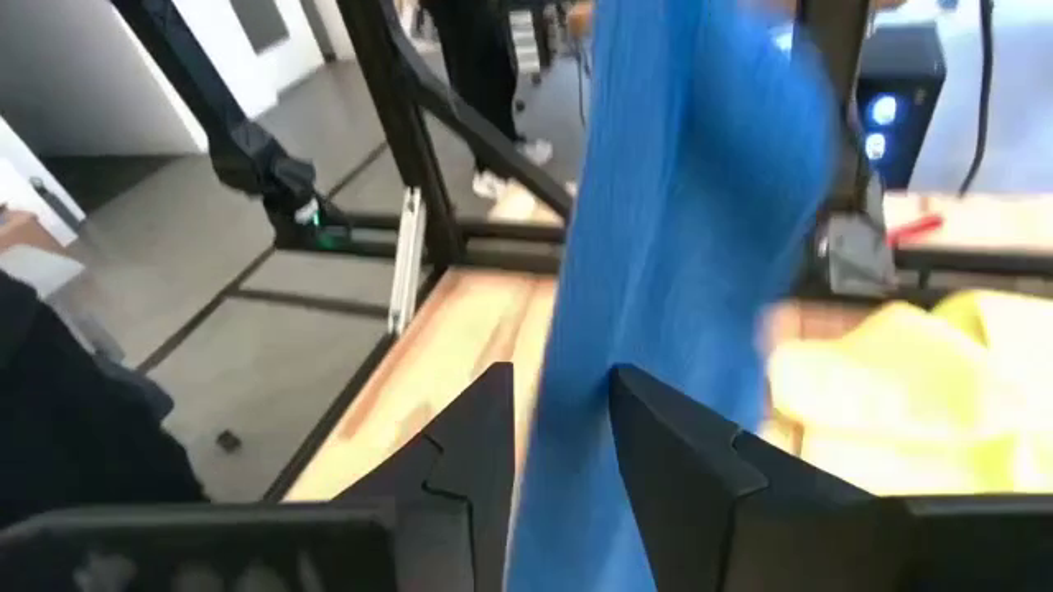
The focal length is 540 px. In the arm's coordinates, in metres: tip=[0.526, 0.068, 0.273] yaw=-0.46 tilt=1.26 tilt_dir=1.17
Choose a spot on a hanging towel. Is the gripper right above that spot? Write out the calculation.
Hanging towel: at (658, 198)
Spot straight below the gripper: (575, 386)
Offset right in the image ~ 0.019 m
Offset up in the image ~ 0.011 m
Image right, in the arm's axes = (cos(yaw), sin(yaw)) = (cos(-0.46), sin(-0.46)) = (0.896, -0.444)
Image up, in the arm's axes = (-sin(yaw), cos(yaw)) = (0.444, 0.896)
Move = offset right * image right + offset up * image up = 0.019 * (0.896, -0.444) + 0.011 * (0.444, 0.896) = (0.022, 0.001) m
New position = tip + move = (0.526, 0.068) + (0.022, 0.001) = (0.548, 0.069) m
Distance to move = sqrt(0.022**2 + 0.001**2) = 0.022 m
Lined up (within 0.02 m)? 0.022 >= 0.02, so no
